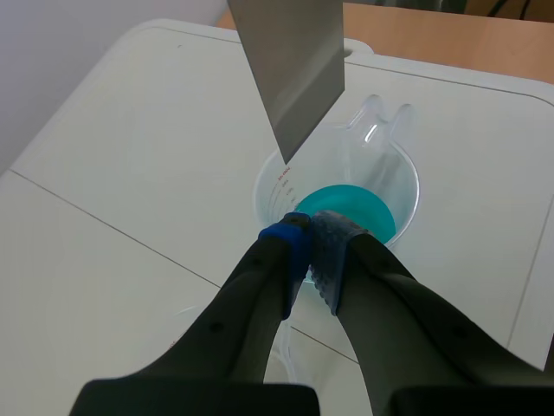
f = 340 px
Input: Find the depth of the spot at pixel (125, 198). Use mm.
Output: 355
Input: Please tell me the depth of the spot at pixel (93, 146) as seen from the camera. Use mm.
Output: 401
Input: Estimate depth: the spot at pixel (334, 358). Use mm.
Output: 241
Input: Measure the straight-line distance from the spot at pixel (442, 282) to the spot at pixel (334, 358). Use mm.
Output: 95
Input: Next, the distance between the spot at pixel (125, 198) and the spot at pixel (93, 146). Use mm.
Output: 98
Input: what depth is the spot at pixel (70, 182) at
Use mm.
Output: 386
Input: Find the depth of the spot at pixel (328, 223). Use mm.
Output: 118
